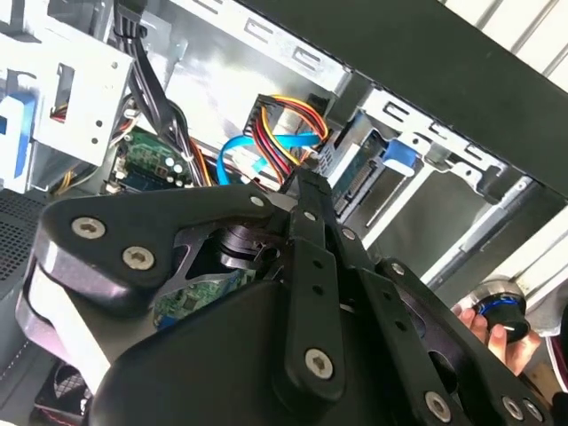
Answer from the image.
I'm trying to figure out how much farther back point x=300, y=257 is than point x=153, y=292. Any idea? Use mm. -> It's 22 millimetres farther away.
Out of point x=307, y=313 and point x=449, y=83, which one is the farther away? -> Point x=449, y=83 is further away.
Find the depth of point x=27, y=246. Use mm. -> Maybe 288 millimetres.
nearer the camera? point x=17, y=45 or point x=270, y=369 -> point x=270, y=369
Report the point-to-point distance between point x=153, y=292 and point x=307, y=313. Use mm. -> That's roughly 31 millimetres.
